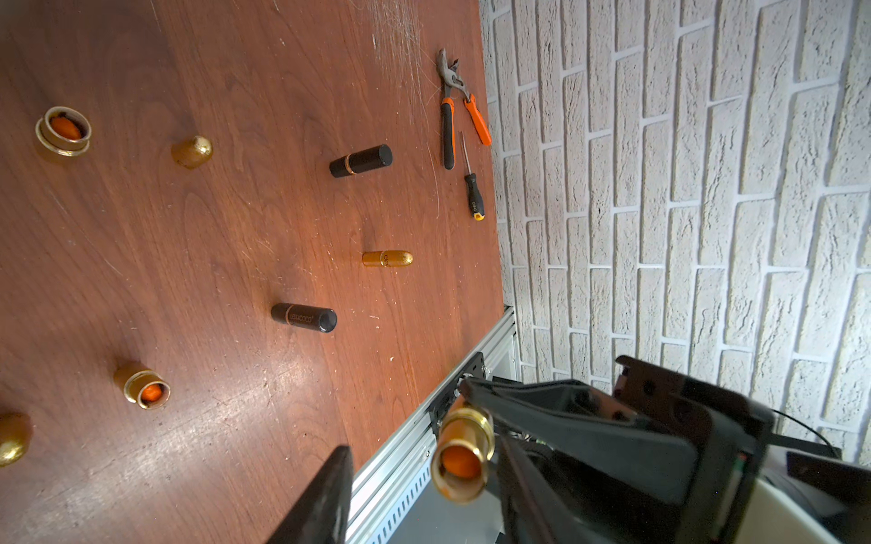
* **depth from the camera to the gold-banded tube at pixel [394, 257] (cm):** 36.9
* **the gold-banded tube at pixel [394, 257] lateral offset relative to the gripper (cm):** left 4.1
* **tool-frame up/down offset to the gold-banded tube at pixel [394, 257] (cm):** down 5.7
